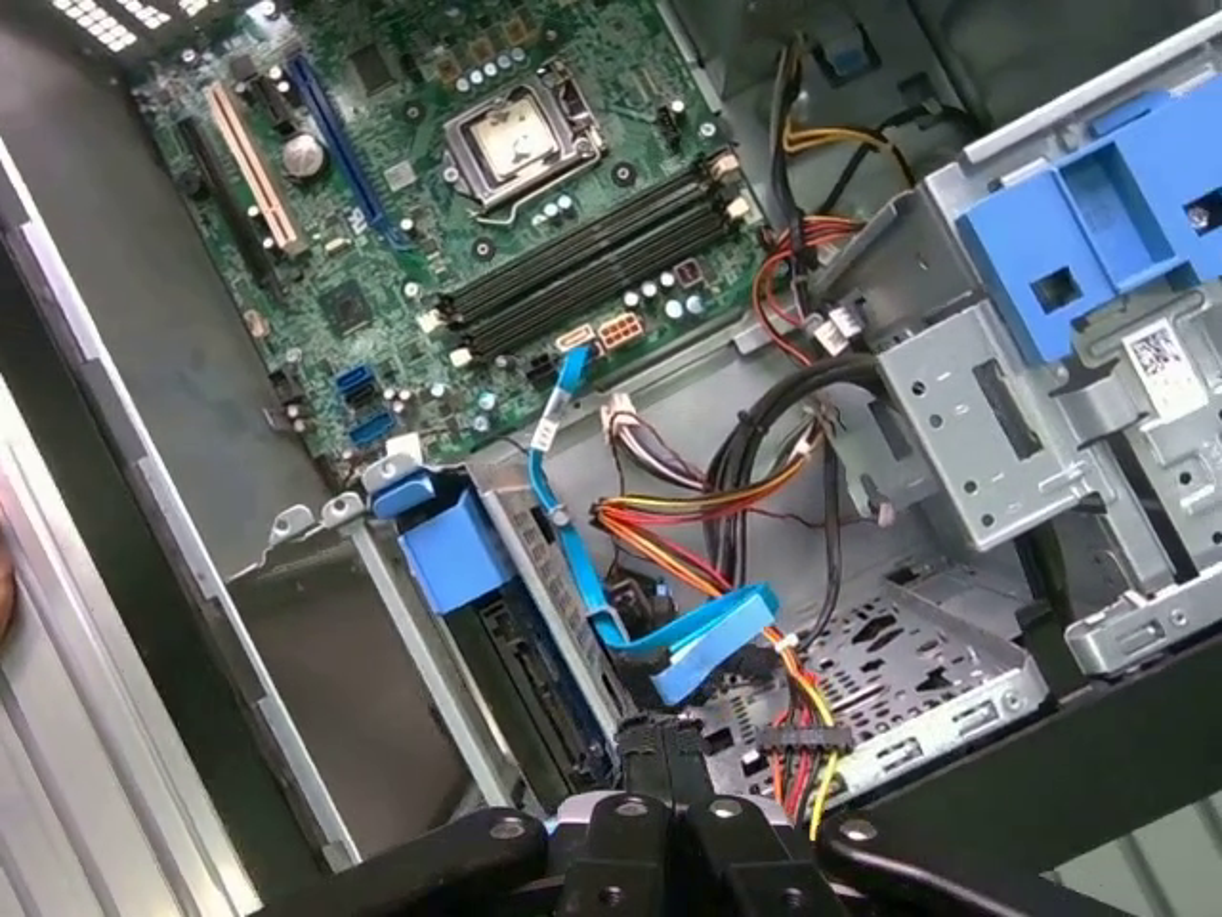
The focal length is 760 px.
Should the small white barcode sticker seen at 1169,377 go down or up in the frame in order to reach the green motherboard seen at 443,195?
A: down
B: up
B
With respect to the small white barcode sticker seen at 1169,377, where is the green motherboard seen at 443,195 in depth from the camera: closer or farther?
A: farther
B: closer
A
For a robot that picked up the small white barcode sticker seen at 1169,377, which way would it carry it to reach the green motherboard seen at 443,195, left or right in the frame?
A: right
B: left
B
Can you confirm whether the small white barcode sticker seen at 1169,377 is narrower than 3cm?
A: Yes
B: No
A
